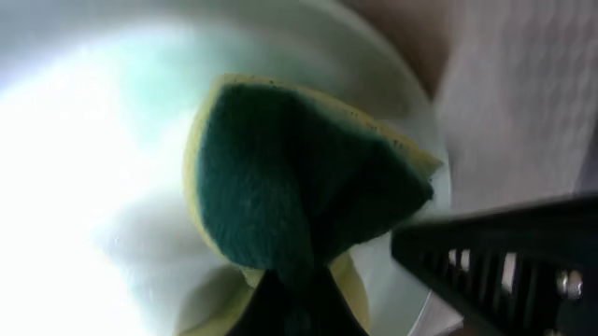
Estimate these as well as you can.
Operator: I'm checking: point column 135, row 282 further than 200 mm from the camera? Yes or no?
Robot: No.
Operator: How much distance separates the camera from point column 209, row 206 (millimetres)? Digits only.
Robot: 84
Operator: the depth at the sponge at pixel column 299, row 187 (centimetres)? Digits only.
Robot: 8.9
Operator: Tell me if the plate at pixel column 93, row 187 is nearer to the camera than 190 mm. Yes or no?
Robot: Yes.
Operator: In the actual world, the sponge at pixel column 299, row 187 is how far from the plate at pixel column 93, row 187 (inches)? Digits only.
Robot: 2.3
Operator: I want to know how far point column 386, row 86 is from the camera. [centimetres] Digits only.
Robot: 12.0
